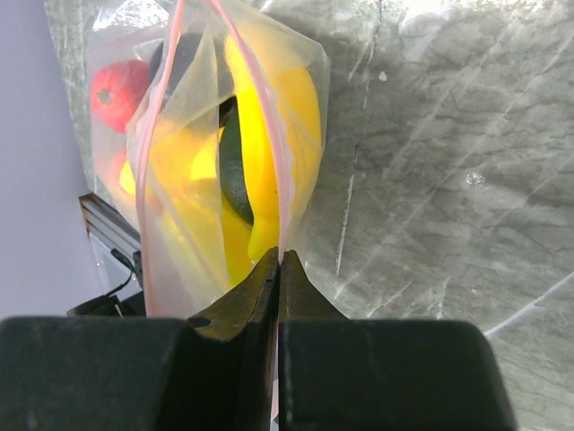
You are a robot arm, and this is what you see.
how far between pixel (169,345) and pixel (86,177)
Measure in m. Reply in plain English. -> Estimated: 0.655 m.
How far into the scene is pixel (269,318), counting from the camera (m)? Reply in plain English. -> Estimated at 0.081 m.
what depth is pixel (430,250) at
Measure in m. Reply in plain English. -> Looks like 0.218 m.
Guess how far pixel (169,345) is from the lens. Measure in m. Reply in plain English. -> Around 0.033 m.
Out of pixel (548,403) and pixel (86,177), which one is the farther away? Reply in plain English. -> My answer is pixel (86,177).
